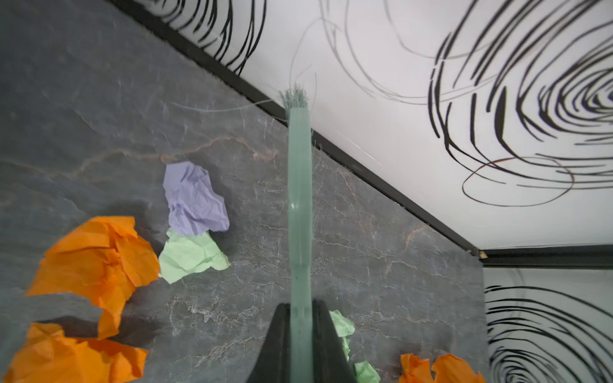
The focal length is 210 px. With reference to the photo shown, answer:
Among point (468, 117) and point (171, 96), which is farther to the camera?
point (468, 117)

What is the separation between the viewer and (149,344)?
0.175 meters

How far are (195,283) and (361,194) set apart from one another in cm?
24.5

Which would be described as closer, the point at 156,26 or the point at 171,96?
the point at 171,96

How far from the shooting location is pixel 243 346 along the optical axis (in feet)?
0.675

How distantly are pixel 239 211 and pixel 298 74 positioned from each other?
0.183 meters

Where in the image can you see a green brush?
(299,199)

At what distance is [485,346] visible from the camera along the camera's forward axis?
1.264ft

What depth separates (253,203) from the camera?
246 millimetres

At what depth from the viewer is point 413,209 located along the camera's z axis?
407 mm

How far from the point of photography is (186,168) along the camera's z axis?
20.2 centimetres

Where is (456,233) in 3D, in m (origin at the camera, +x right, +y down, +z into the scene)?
(0.334, 0.085, 0.455)

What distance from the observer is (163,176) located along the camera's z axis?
211 millimetres

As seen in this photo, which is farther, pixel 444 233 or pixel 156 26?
pixel 444 233

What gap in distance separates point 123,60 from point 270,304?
282mm

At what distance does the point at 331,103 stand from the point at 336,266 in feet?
0.685

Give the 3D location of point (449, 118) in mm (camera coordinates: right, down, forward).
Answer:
(189, -85, 270)

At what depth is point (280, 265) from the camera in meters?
0.243
